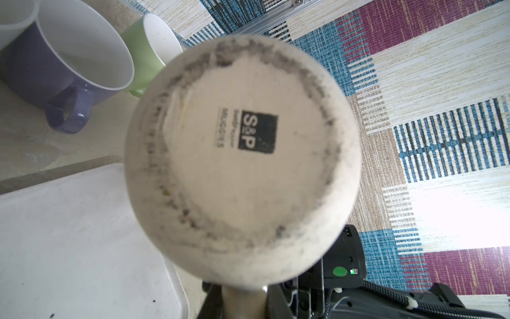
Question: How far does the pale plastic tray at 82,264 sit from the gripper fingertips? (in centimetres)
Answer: approximately 21 centimetres

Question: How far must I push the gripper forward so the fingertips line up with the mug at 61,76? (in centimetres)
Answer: approximately 11 centimetres

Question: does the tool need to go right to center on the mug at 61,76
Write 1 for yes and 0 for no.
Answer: 0

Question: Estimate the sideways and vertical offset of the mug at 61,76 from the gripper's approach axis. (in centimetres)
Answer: left 16 centimetres; up 7 centimetres

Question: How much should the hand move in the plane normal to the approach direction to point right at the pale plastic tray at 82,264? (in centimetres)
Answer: left 18 centimetres; down 10 centimetres

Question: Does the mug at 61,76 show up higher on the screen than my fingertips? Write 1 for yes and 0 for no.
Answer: 1

